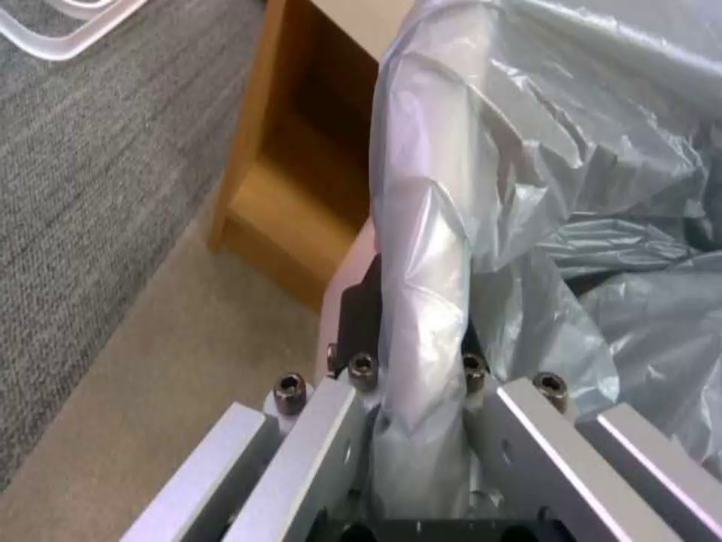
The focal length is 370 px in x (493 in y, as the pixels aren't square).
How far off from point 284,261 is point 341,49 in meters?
0.303

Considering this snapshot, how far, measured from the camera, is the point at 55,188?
396 mm

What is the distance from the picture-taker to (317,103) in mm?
579

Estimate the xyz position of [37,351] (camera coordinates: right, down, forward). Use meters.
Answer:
(-0.295, 0.055, 0.332)

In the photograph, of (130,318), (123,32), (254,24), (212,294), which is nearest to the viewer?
(130,318)

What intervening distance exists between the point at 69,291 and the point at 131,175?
0.133 metres

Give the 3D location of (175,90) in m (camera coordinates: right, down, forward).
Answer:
(-0.272, -0.198, 0.537)

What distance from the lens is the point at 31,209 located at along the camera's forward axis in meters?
0.376

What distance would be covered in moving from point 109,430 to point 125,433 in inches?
0.51

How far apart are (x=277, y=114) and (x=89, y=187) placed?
0.733 ft

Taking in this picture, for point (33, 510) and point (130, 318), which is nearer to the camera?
point (33, 510)

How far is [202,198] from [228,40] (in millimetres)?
282

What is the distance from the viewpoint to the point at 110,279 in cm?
38.8

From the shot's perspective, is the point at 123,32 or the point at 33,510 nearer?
the point at 33,510

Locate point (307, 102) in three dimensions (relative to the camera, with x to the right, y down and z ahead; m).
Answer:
(-0.083, -0.194, 0.565)

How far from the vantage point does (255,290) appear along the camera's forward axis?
46.6cm

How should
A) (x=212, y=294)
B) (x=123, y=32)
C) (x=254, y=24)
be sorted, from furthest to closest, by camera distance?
(x=254, y=24)
(x=123, y=32)
(x=212, y=294)

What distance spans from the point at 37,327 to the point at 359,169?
0.404 meters

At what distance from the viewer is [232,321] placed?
1.431ft

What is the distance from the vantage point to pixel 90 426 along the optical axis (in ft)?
1.082

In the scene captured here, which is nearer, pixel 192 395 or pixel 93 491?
pixel 93 491

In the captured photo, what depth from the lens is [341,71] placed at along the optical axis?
607mm

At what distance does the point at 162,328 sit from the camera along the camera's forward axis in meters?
0.394
